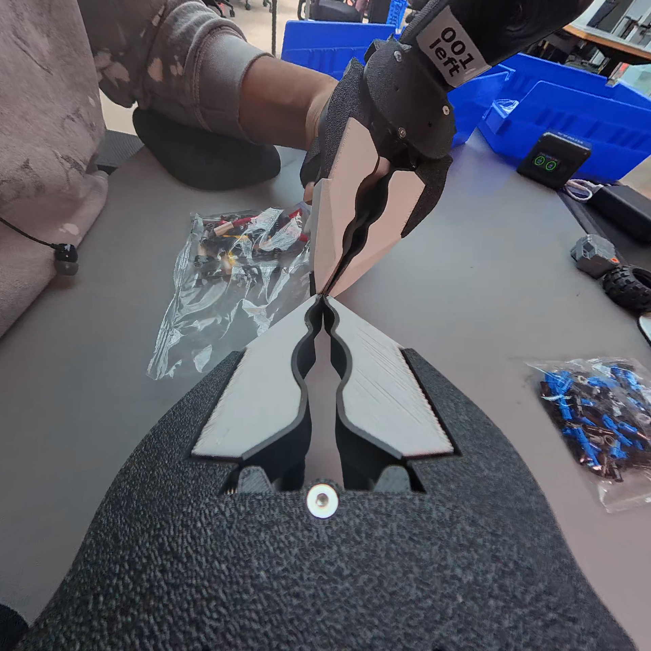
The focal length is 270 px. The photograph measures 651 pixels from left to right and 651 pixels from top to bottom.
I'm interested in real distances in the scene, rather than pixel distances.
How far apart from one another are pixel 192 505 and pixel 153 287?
19.6cm

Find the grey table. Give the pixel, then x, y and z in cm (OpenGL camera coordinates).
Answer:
[458, 281], at (13.3, 4.4, -27.3)

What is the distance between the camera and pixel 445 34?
147 millimetres

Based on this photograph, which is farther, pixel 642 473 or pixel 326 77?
pixel 326 77

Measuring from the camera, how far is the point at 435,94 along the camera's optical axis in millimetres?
174

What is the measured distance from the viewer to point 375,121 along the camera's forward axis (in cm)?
16.1

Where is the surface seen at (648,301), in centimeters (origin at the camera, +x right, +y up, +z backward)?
(32.7, 2.4, -27.7)

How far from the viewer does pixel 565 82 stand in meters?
0.551

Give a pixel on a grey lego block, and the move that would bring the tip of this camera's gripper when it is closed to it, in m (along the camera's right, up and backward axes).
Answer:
[593, 255], offset (0.302, 0.064, -0.155)

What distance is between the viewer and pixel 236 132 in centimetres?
30.4

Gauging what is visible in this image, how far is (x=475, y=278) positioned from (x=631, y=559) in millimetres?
222

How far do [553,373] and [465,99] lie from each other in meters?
0.368

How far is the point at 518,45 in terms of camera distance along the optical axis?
0.435ft

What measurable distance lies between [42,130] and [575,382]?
1.398 ft

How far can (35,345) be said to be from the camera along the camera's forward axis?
168 millimetres

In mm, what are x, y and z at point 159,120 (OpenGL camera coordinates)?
(-191, 235, -314)

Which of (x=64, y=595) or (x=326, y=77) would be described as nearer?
(x=64, y=595)

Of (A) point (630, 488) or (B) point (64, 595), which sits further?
(A) point (630, 488)

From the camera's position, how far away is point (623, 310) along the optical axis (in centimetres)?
29.2
